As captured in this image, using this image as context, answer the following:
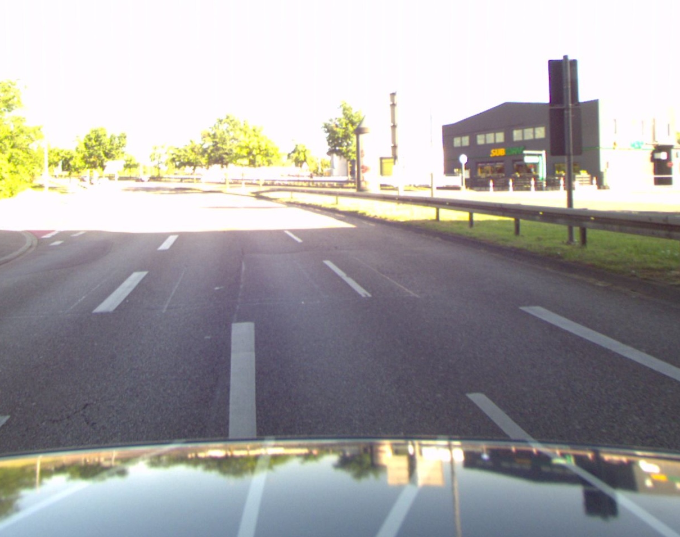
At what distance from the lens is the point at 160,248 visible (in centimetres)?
1280

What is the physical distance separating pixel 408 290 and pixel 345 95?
1953 inches

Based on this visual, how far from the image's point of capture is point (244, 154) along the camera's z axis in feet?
164

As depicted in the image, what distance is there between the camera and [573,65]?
970 centimetres

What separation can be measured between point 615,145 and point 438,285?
42.6 metres

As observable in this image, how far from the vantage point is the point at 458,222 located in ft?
51.4

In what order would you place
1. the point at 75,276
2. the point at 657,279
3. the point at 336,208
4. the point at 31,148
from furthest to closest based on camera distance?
the point at 31,148 > the point at 336,208 > the point at 75,276 > the point at 657,279

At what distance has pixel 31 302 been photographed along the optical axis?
24.0ft

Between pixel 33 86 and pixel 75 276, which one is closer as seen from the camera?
pixel 75 276

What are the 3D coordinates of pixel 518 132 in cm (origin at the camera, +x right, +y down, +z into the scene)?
(1663, -1299, 4958)

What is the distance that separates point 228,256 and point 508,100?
4565 centimetres

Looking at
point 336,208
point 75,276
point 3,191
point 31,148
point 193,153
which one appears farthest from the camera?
point 193,153

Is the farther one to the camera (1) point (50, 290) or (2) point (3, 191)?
(2) point (3, 191)

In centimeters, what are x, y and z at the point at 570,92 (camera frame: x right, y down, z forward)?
(419, -327, 966)

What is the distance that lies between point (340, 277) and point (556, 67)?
5.65 meters

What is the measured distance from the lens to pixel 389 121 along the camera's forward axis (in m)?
23.8

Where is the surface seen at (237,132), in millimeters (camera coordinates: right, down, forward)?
(-12124, -15813, 57221)

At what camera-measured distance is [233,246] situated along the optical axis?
1284cm

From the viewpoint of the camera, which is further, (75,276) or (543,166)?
(543,166)

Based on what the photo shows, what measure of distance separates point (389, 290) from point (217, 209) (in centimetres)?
2273

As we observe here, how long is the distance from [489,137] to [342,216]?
36.5 metres

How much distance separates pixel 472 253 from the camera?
11001 mm

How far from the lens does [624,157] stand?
44.5 m
